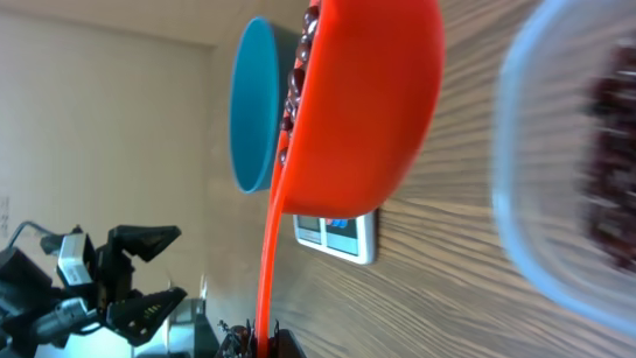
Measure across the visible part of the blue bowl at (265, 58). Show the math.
Physical span ≈ 16.5 cm
Edges: (240, 188), (271, 24)
Span in pixels = √((271 − 240)² + (188 − 24)²) = 167 px
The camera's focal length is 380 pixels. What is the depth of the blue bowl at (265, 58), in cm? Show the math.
Distance from the camera = focal length × physical span / span in pixels = 380 × 16.5 / 167 = 37.5 cm
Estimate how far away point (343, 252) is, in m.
0.375
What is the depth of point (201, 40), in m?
1.012
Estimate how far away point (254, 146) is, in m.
0.449
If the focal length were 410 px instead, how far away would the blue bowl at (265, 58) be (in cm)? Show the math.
Distance from the camera = focal length × physical span / span in pixels = 410 × 16.5 / 167 = 40.5 cm
